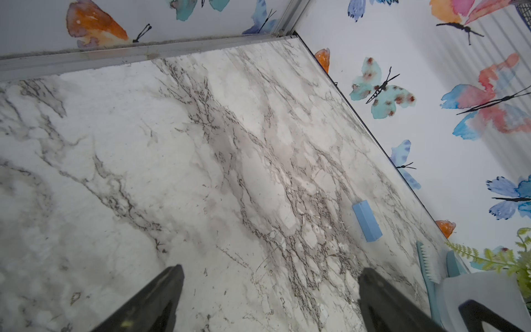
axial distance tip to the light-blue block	17.9 cm
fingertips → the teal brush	43.4 cm
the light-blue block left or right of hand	right
